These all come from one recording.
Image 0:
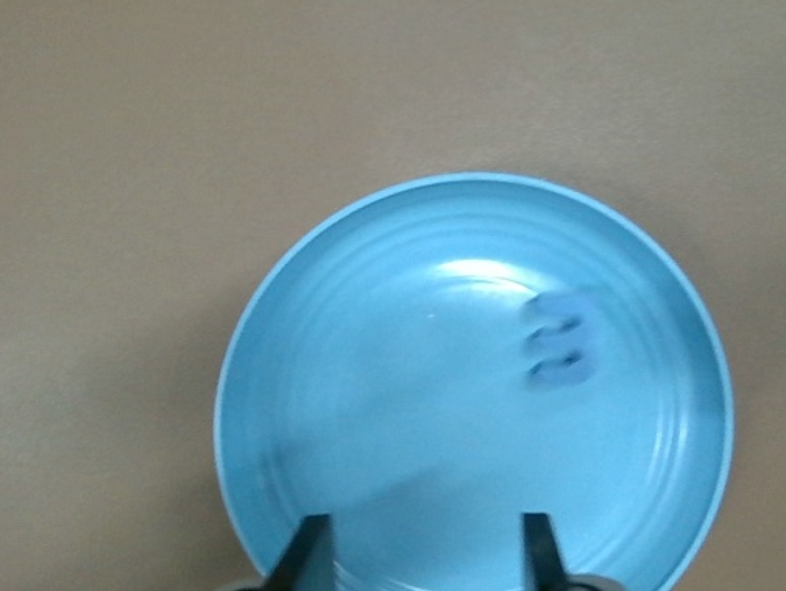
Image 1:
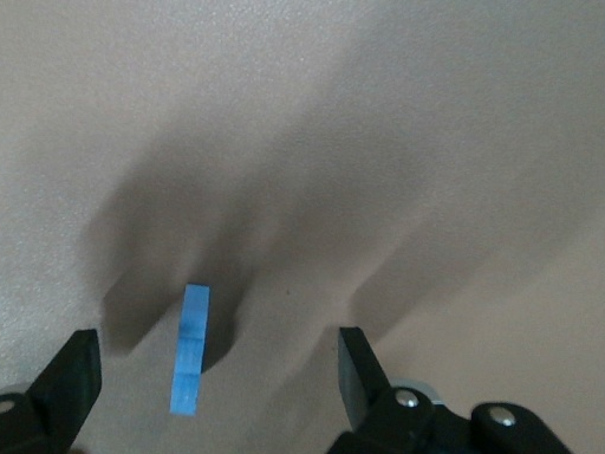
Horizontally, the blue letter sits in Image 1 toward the left.
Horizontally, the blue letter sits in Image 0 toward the right.
